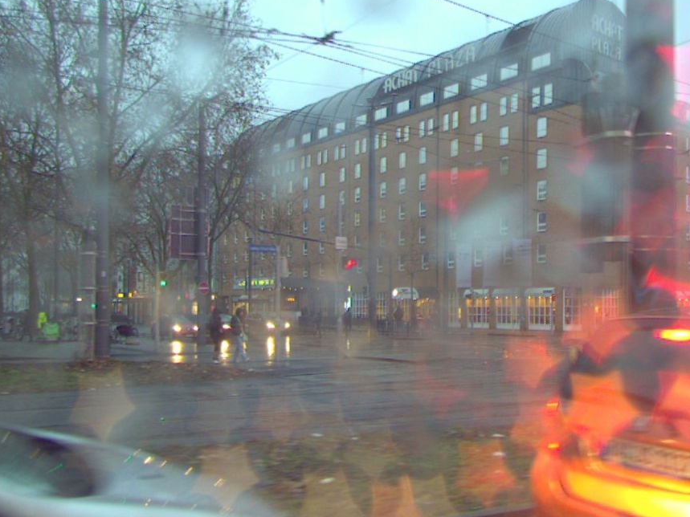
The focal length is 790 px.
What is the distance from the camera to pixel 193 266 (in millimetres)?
39204

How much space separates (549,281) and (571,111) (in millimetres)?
1528

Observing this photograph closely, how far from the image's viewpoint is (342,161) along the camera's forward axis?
73.0 ft

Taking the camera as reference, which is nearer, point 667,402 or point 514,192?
point 667,402

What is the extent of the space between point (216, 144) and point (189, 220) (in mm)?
4716

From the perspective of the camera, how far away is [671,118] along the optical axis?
24.3ft

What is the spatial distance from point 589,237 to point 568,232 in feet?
0.66

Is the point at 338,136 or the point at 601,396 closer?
the point at 601,396

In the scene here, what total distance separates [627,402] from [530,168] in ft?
238

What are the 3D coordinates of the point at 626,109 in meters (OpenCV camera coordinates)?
(2.51, -1.28, 7.32)

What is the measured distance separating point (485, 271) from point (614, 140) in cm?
6560

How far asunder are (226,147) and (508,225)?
134 feet

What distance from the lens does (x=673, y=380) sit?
4.05 m

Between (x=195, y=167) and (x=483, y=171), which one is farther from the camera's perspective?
(x=483, y=171)

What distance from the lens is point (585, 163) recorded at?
24.5 ft

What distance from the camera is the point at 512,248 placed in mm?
69253

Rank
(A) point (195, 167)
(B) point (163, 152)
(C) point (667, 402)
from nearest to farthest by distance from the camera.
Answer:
(C) point (667, 402), (B) point (163, 152), (A) point (195, 167)

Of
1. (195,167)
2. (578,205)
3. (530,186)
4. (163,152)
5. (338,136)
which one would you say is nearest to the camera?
(578,205)

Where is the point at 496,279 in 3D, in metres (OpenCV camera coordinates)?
(14.38, 1.98, 76.51)

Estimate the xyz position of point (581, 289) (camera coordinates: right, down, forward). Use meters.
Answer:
(2.16, 0.28, 7.38)

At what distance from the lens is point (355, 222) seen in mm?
22344

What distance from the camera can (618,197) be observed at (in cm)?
727

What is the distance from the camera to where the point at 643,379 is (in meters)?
4.19
